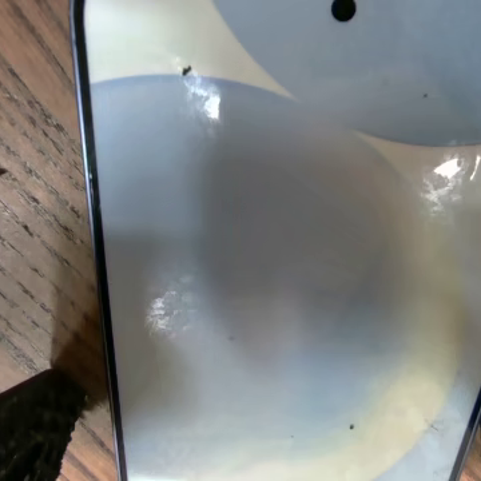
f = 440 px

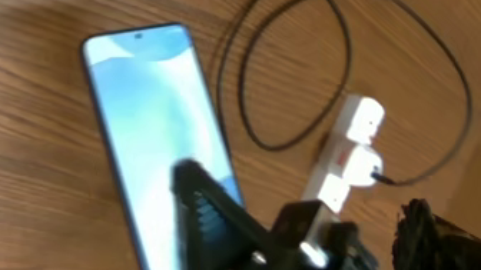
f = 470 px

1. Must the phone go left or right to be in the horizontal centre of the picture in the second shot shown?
right
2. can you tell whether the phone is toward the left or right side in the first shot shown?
right
